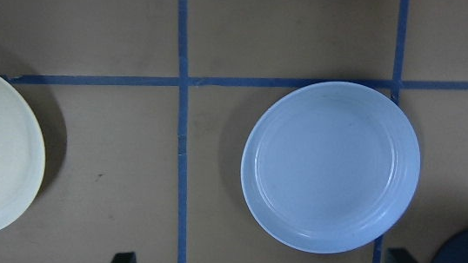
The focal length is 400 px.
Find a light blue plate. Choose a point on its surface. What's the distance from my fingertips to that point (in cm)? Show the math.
Where the fingertips would meet: pixel (258, 261), depth ≈ 16.0 cm
Light blue plate: pixel (331, 157), depth ≈ 46.6 cm
Ahead = object depth − fingertip depth = 46.6 − 16.0 = 30.6 cm
Right of the fingertips ≈ 10.6 cm
Down from the fingertips ≈ -0.6 cm
Total distance = √(ahead² + right² + down²) = √(30.6² + 10.6² + (-0.6)²) = 32.4 cm
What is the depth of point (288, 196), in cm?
47.1
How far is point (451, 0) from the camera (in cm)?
44.0
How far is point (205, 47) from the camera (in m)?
0.44
